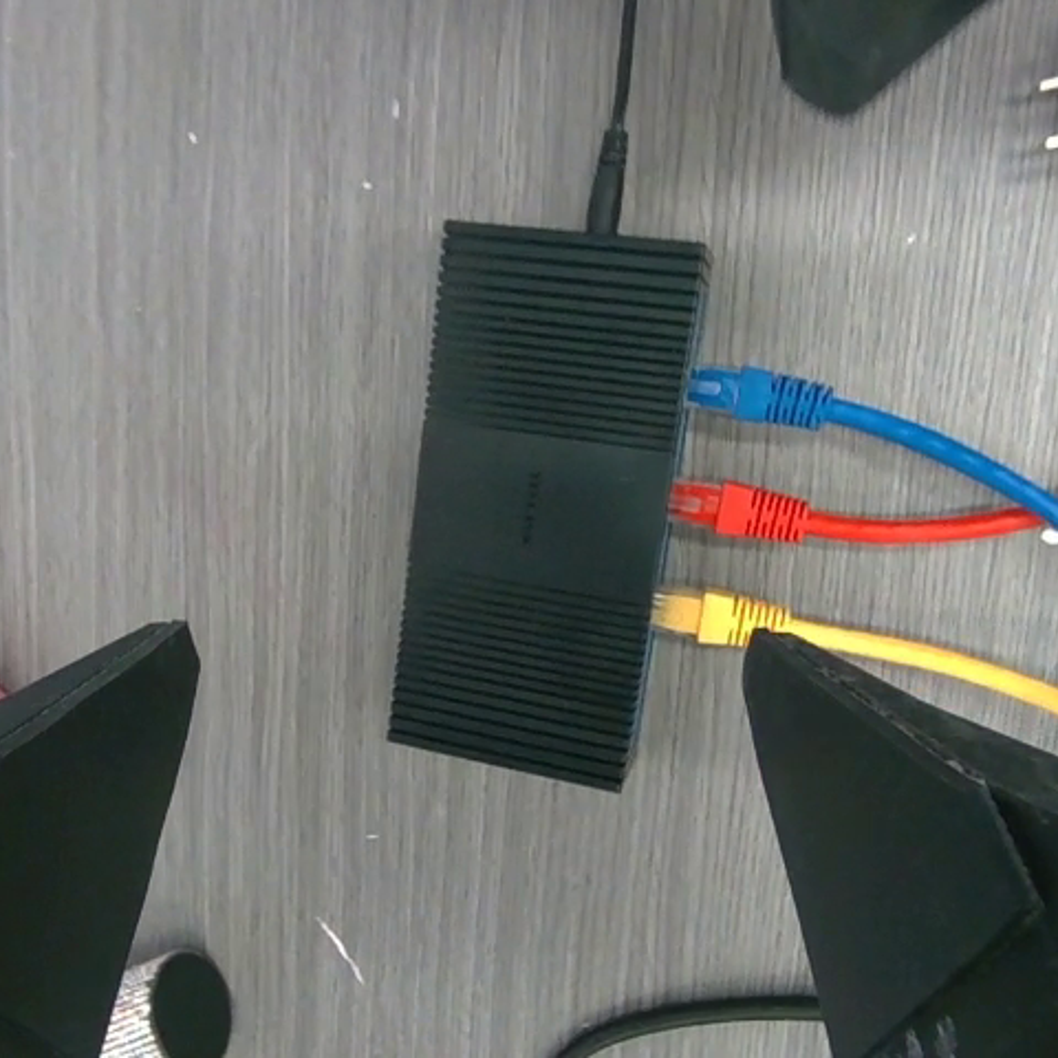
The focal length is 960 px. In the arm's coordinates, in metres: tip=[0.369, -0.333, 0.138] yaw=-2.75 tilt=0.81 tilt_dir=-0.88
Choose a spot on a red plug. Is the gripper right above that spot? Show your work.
Red plug: pixel (735, 508)
Going straight down, the gripper lands at: (582, 564)
Offset right in the picture ≈ 0.037 m
Offset up in the picture ≈ 0.014 m
Picture right, in the arm's axes = (cos(yaw), sin(yaw)) = (cos(-2.75), sin(-2.75)) = (-0.924, -0.382)
Picture up, in the arm's axes = (-sin(yaw), cos(yaw)) = (0.382, -0.924)
Move = offset right × picture right + offset up × picture up = 0.037 × (-0.924, -0.382) + 0.014 × (0.382, -0.924) = (-0.029, -0.027) m
Goal = tip + move = (0.369, -0.333) + (-0.029, -0.027) = (0.340, -0.360) m
Length of the move = √((-0.029)² + (-0.027)²) = 0.040 m
Lined up (within 0.02 m)? 0.040 ≥ 0.02, so no
